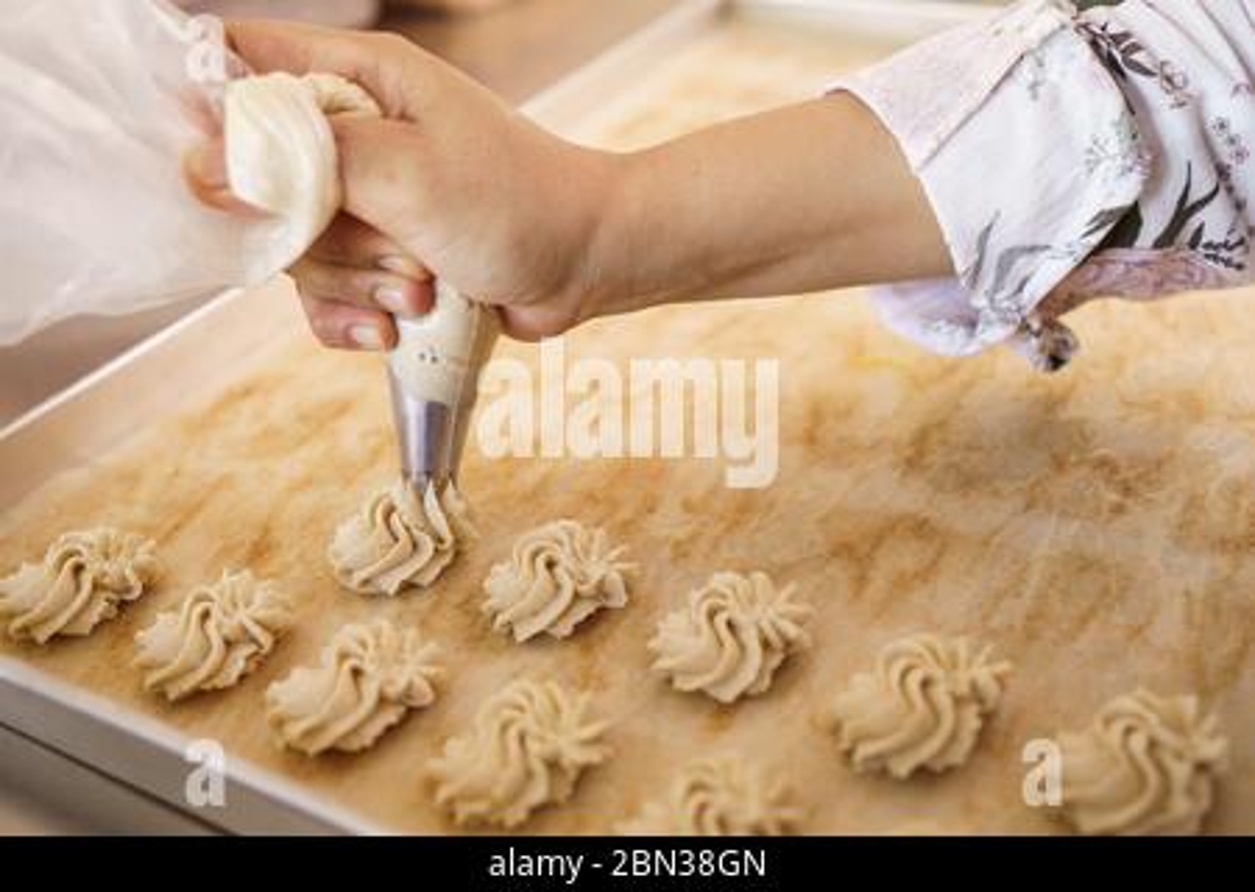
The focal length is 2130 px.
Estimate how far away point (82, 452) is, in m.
0.664
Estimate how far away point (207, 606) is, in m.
0.581
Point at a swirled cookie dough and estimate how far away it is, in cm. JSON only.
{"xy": [720, 804], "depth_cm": 51.5}
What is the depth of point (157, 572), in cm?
60.9
